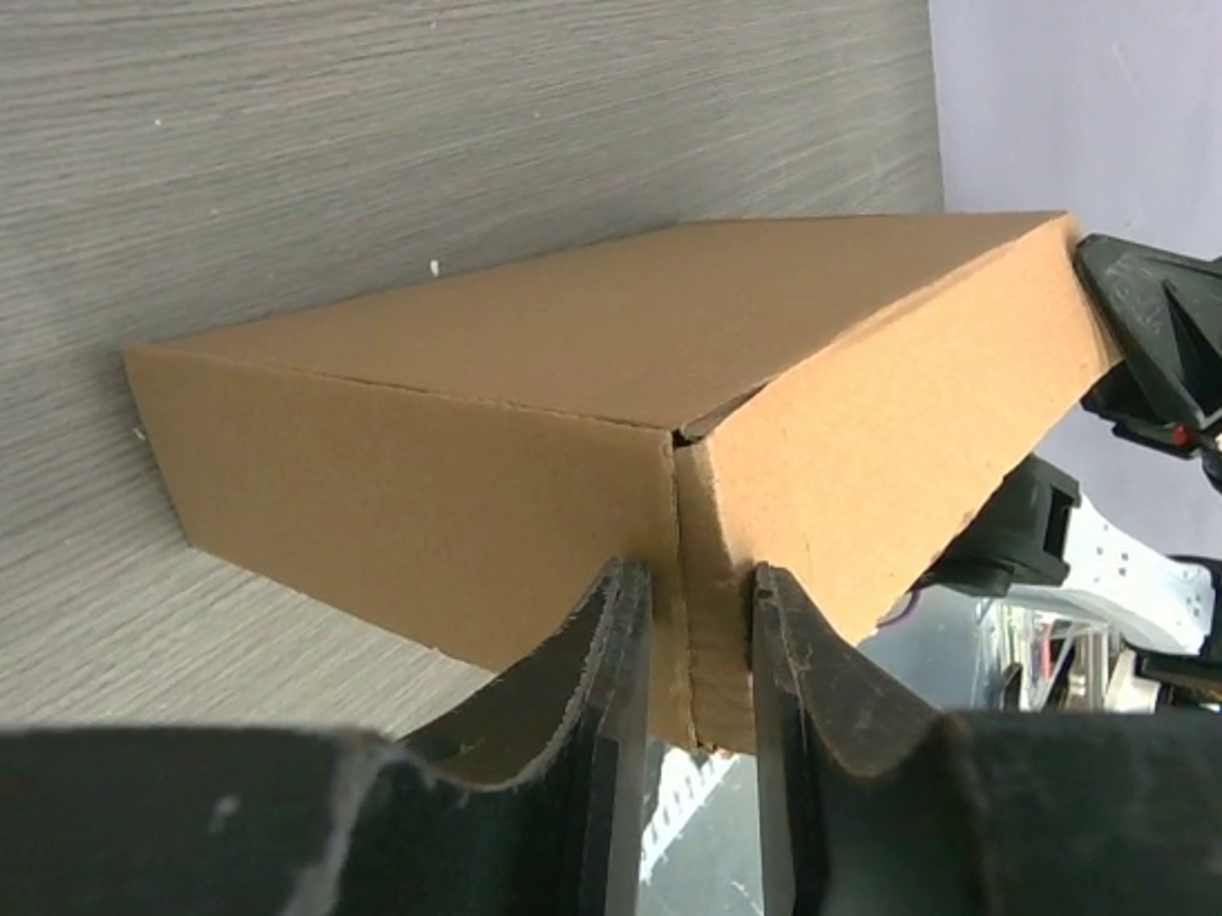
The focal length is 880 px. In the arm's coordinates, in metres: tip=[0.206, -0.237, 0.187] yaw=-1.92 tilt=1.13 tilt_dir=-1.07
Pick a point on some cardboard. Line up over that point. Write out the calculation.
Cardboard: pixel (707, 398)
Where the gripper would land: (189, 487)
Error right in the picture ~ -0.004 m
Error up in the picture ~ 0.031 m
Picture right, in the arm's axes = (cos(yaw), sin(yaw)) = (cos(-1.92), sin(-1.92)) = (-0.342, -0.940)
Picture up, in the arm's axes = (-sin(yaw), cos(yaw)) = (0.940, -0.342)
Move = error right * picture right + error up * picture up = -0.004 * (-0.342, -0.940) + 0.031 * (0.940, -0.342) = (0.031, -0.007) m
Goal = tip + move = (0.206, -0.237) + (0.031, -0.007) = (0.237, -0.244) m
Distance to move = sqrt(0.031**2 + (-0.007)**2) = 0.032 m
Already lined up (within 0.02 m)? 0.032 >= 0.02, so no
